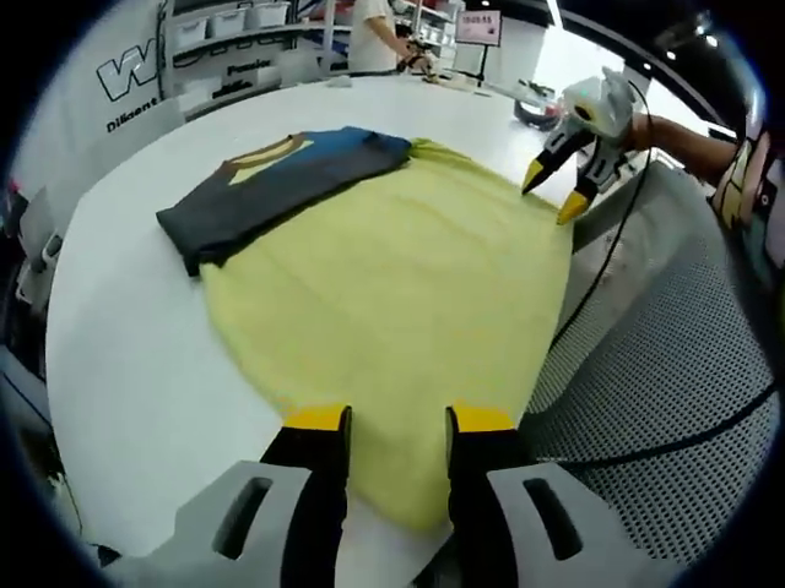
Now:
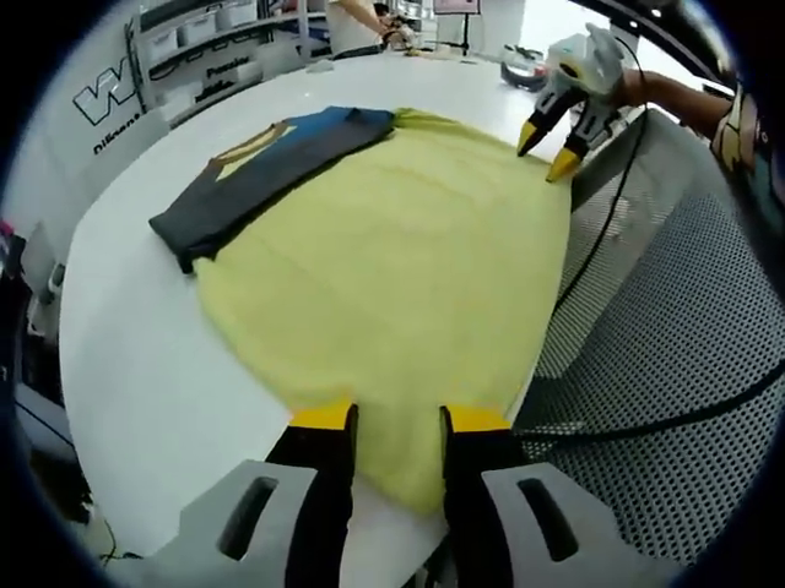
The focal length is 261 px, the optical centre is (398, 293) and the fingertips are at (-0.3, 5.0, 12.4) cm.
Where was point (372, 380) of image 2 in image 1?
[372, 402]
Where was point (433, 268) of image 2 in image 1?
[439, 303]
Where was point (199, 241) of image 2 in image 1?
[207, 246]
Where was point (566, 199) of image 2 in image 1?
[568, 242]
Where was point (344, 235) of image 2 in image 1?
[356, 262]
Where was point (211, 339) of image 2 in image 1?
[213, 347]
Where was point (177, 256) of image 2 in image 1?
[183, 257]
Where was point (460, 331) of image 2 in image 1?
[460, 363]
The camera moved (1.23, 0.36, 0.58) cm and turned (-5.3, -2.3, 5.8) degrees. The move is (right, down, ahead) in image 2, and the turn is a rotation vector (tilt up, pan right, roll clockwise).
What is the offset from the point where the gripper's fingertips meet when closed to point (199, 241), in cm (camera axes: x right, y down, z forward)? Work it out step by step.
In image 1: (207, 246)
Lens distortion: too large to triangulate
Estimated depth ≈ 15.9 cm
Right of the camera ≈ -15.8 cm
Down from the camera ≈ -4.1 cm
Offset = (right, down, depth) − fingertips = (-15.8, -4.1, 15.9) − (-0.3, 5.0, 12.4) = (-15.5, -9.1, 3.5) cm
Would the fingertips close on that exact spot? no
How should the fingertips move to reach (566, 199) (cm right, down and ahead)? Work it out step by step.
In image 1: (568, 242)
Lens distortion: too large to triangulate
Estimated depth ≈ 22.3 cm
Right of the camera ≈ 17.9 cm
Down from the camera ≈ -10.1 cm
Offset = (right, down, depth) − fingertips = (17.9, -10.1, 22.3) − (-0.3, 5.0, 12.4) = (18.2, -15.1, 9.9) cm
Would the fingertips close on that exact spot? no
